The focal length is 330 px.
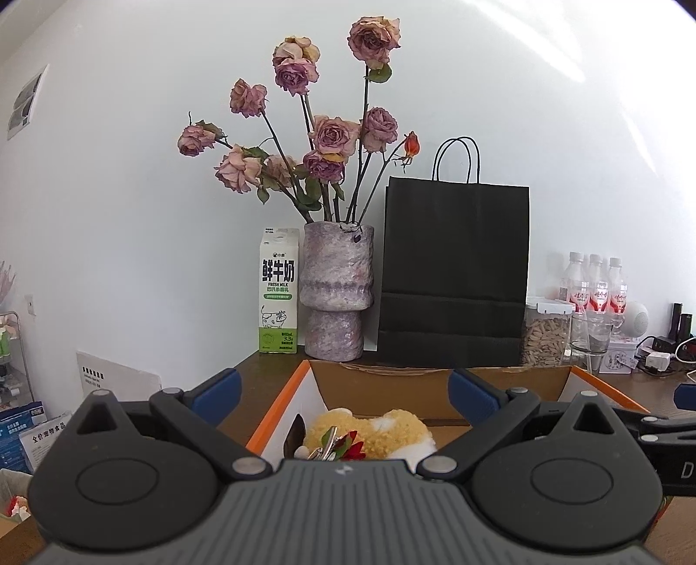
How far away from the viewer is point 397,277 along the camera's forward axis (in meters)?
0.535

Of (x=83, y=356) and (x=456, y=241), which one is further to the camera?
(x=83, y=356)

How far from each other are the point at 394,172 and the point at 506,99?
32.5 cm

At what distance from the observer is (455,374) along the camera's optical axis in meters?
0.129

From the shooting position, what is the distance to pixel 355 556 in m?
0.036

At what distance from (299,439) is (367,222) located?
46.4 cm

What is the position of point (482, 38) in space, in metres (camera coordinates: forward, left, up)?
(0.551, -0.328, 0.604)

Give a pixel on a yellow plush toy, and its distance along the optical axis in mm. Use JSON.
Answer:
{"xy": [383, 430], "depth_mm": 234}

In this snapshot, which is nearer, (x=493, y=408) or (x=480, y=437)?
(x=480, y=437)

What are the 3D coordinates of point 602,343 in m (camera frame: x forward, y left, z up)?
(0.446, -0.466, -0.096)

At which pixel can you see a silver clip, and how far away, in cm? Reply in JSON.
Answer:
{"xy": [326, 451], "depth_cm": 19.8}

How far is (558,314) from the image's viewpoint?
49.4 cm

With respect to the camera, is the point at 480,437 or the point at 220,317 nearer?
the point at 480,437

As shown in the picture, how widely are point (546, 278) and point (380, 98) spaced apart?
20.54 inches

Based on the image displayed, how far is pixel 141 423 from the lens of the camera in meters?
0.081

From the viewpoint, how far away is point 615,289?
530mm

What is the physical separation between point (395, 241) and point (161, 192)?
60.3 cm

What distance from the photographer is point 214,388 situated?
4.42 inches

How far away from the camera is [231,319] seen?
0.708 m
